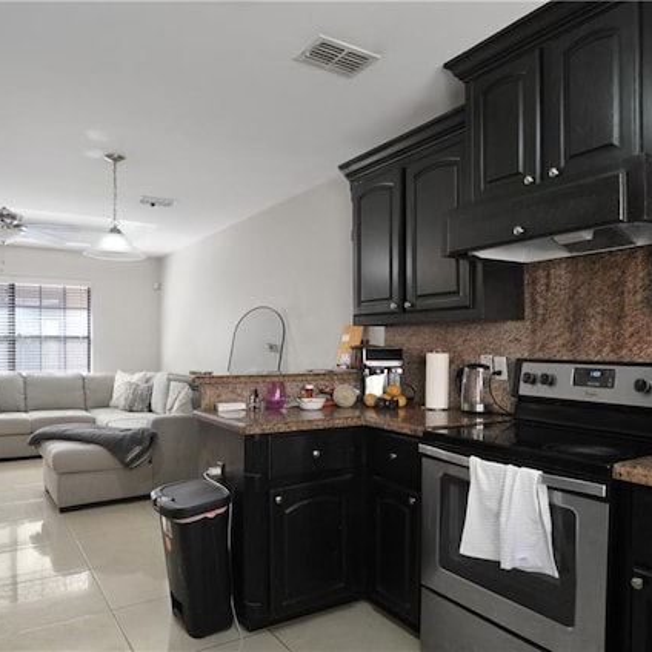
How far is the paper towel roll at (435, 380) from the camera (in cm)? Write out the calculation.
Edges: (438, 350), (436, 410)
Physical size ≈ 32.6 cm
Size in pixels = sqrt((438 - 436)^2 + (410 - 350)^2) = 60 px
Focal length ≈ 550 px
Depth = focal length * physical size / size in pixels = 550 * 32.6 / 60 = 298.8 cm
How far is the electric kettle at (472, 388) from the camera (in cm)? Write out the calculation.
Edges: (475, 363), (469, 413)
Physical size ≈ 25.8 cm
Size in pixels = sqrt((475 - 469)^2 + (413 - 363)^2) = 50 px
Depth = focal length * physical size / size in pixels = 550 * 25.8 / 50 = 283.8 cm
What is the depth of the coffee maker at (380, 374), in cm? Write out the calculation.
Edges: (379, 346), (379, 397)
Physical size ≈ 29.7 cm
Size in pixels = 397 - 346 = 51 px
Depth = focal length * physical size / size in pixels = 550 * 29.7 / 51 = 320.3 cm
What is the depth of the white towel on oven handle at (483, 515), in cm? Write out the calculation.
Edges: (490, 461), (479, 559)
Physical size ≈ 34.7 cm
Size in pixels = sqrt((490 - 479)^2 + (559 - 461)^2) = 99 px
Depth = focal length * physical size / size in pixels = 550 * 34.7 / 99 = 192.8 cm
